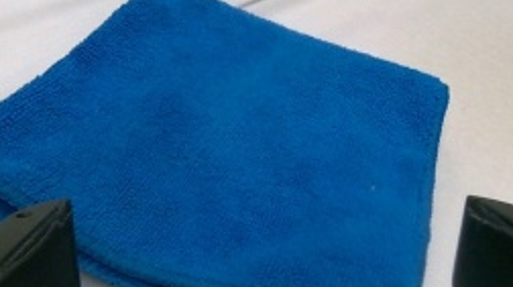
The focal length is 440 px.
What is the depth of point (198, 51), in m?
0.202
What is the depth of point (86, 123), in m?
0.168
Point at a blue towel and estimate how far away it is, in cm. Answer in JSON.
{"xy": [231, 139], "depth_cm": 17.3}
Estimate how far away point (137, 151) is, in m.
0.164
